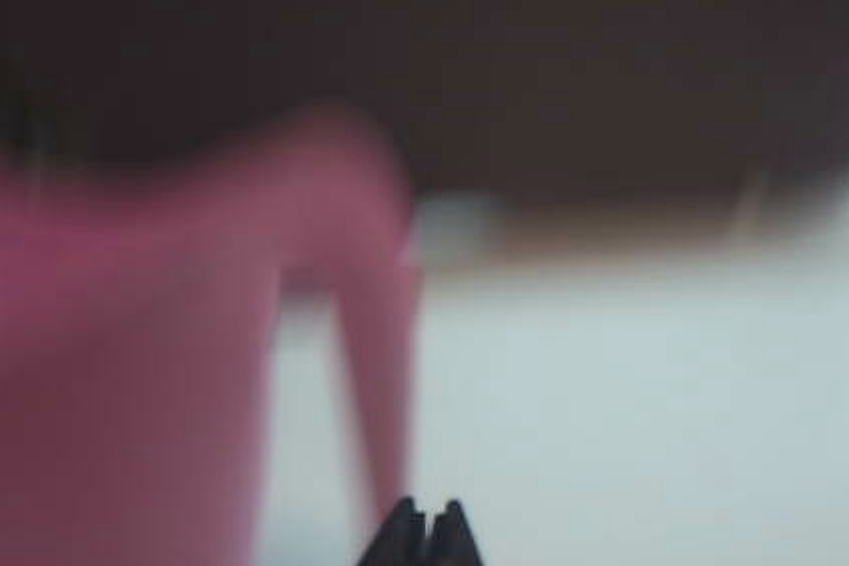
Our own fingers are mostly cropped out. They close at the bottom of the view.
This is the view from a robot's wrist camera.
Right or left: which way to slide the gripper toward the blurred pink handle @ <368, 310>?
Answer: Left
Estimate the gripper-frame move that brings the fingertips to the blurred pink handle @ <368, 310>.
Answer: Left by 0.049 m; down by 0.131 m; forward by 0.196 m
